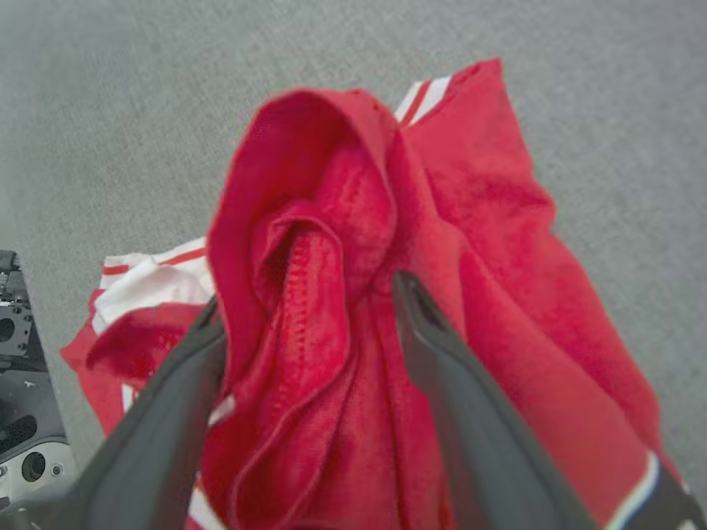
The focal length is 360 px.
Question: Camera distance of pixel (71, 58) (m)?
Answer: 0.177 m

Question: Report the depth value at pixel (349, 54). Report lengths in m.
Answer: 0.157 m

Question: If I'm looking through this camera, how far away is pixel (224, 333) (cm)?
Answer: 8.2 cm

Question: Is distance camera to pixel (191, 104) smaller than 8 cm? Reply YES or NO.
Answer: NO

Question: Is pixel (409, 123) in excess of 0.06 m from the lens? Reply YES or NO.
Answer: YES

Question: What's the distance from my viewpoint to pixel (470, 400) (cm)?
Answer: 7.1 cm

